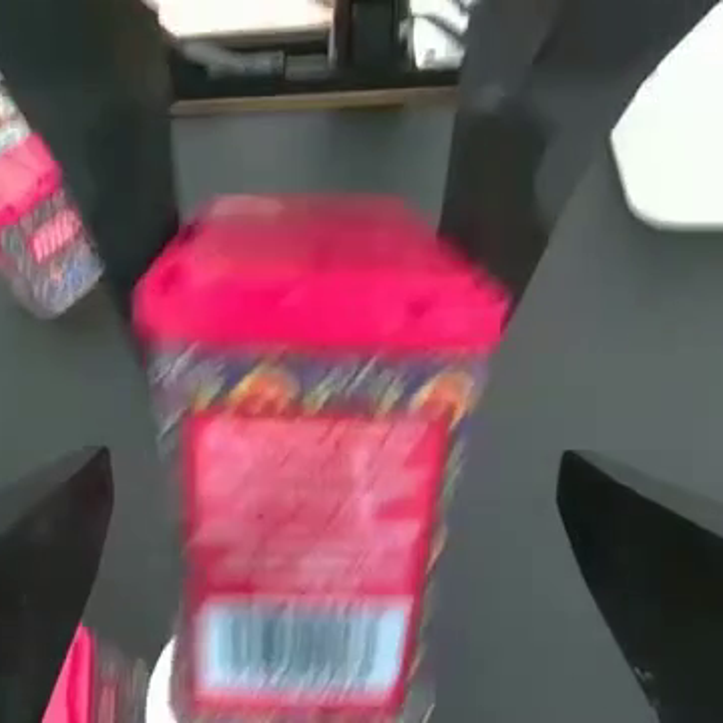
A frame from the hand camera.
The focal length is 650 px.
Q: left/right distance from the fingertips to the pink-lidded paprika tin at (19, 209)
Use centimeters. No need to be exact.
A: Around 15cm to the left.
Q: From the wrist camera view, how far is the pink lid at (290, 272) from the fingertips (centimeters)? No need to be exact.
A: About 4cm straight-line.
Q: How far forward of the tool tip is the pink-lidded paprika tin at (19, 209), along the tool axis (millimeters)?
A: 256mm ahead.
